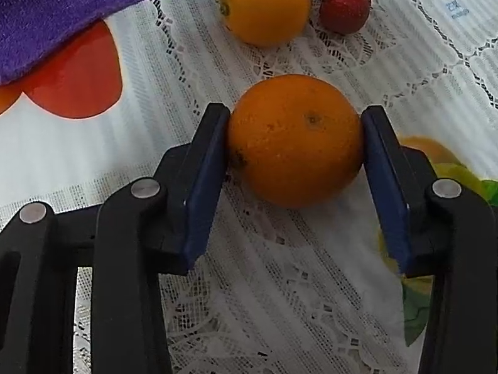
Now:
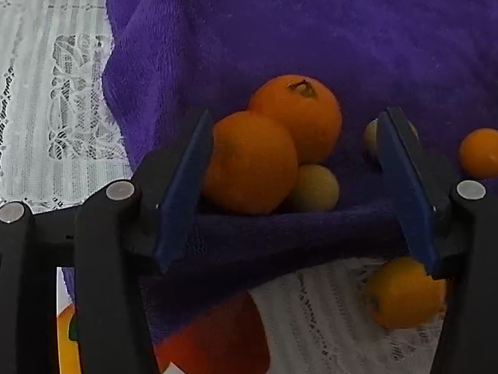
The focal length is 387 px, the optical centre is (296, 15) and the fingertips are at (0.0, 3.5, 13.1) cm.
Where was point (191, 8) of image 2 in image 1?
out of view
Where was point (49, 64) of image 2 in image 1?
out of view
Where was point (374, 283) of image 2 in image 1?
out of view
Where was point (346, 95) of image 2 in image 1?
out of view
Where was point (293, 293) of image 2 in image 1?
[149, 19]
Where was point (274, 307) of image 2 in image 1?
[129, 33]
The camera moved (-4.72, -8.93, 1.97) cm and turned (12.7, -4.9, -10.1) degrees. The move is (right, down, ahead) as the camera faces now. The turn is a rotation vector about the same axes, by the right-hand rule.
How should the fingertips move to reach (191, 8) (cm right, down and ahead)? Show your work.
Match in image 1: out of view, so can't triangulate
Depth ≈ 20.1 cm
Right of the camera ≈ -5.6 cm
Down from the camera ≈ -0.4 cm
From the fingertips = (right, down, depth) - fingertips = (-5.6, -0.4, 20.1) - (0.0, 3.5, 13.1) = (-5.6, -3.9, 7.0) cm
Would closing now pinch that exact spot? no
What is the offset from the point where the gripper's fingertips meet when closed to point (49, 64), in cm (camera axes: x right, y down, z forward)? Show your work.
Match in image 1: out of view, so can't triangulate
Depth ≈ 16.8 cm
Right of the camera ≈ -12.6 cm
Down from the camera ≈ 2.5 cm
From the fingertips = (right, down, depth) - fingertips = (-12.6, 2.5, 16.8) - (0.0, 3.5, 13.1) = (-12.6, -1.0, 3.7) cm
Would closing now pinch that exact spot? no
